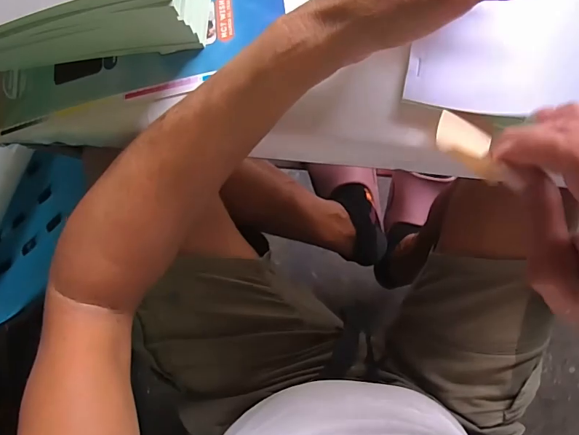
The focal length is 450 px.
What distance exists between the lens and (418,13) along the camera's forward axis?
0.598ft

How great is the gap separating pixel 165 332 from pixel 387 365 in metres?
0.246

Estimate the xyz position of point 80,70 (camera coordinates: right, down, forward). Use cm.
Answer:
(-15.5, -10.6, 29.0)

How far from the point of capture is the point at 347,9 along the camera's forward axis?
194mm

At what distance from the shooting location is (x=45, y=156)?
66.7 cm

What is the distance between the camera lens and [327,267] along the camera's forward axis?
104.3 centimetres

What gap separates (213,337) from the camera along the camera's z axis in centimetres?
45.4

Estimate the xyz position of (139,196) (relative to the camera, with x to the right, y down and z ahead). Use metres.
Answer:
(-0.085, -0.012, 0.245)

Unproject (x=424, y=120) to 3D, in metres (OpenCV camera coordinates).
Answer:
(0.086, -0.062, 0.272)

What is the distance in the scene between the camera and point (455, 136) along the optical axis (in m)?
0.243

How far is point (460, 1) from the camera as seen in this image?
0.561 ft

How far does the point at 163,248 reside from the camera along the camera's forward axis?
272mm

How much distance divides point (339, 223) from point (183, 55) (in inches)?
16.61

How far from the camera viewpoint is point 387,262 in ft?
2.467
